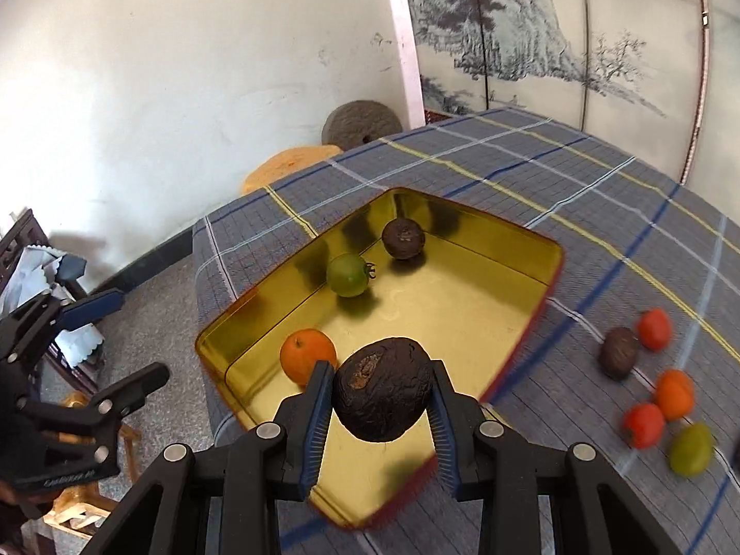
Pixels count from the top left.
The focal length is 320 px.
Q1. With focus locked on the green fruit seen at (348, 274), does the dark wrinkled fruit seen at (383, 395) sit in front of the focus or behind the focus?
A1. in front of the focus

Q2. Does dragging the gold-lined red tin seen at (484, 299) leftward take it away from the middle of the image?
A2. no

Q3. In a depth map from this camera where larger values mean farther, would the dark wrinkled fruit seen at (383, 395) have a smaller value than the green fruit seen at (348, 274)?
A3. yes

